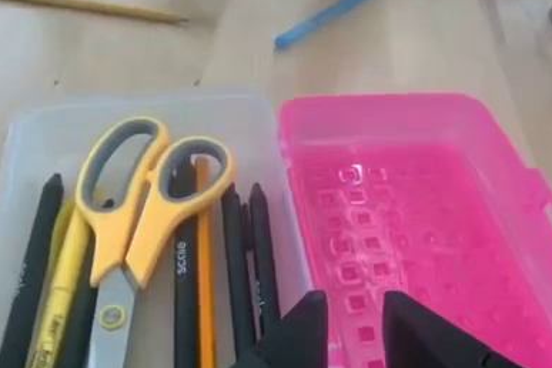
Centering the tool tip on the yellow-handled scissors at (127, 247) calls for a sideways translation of 98 millimetres left.
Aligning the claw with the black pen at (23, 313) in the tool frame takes 134 millimetres left and 40 millimetres down.
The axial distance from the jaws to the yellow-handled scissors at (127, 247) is 103 millimetres.
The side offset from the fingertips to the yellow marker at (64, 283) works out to 122 millimetres left.
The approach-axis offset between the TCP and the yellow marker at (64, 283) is 89 millimetres.
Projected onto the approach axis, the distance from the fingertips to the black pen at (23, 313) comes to 74 millimetres.
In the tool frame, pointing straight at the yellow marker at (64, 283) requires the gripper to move down.
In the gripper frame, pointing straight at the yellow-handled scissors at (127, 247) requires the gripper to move down.
